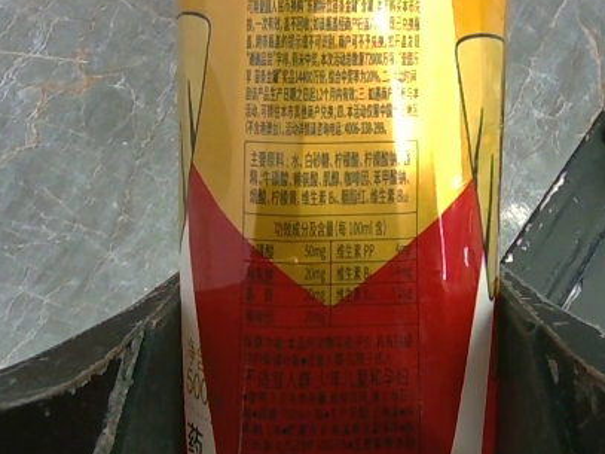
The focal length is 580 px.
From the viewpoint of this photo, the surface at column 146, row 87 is 382 mm away.
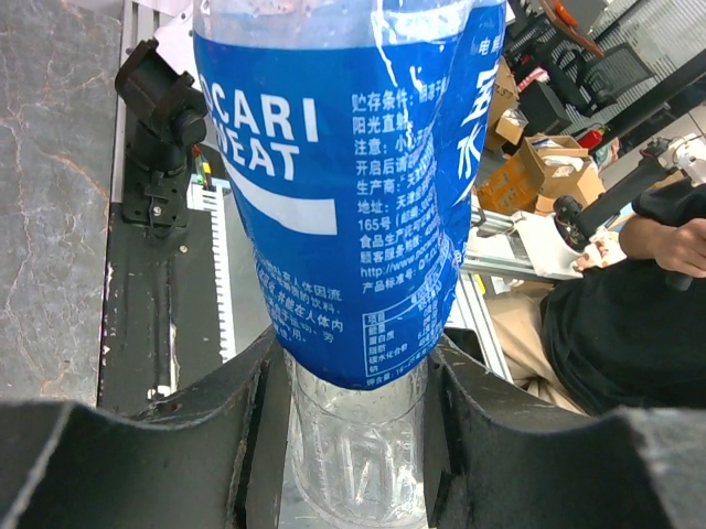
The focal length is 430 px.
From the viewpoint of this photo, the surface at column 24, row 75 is 499 mm away.
